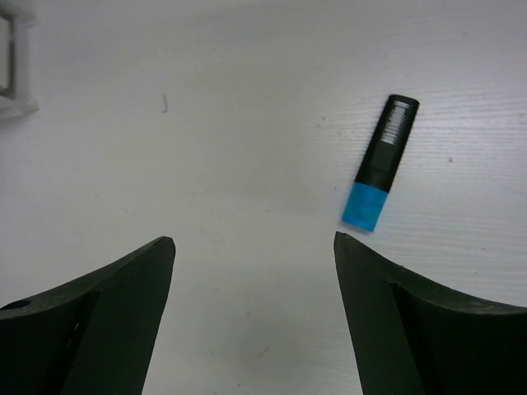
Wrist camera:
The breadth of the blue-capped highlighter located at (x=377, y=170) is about 2.5 cm.
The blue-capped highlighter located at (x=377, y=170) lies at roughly 24.3 cm from the camera.
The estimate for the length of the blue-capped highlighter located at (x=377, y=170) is 10.3 cm.
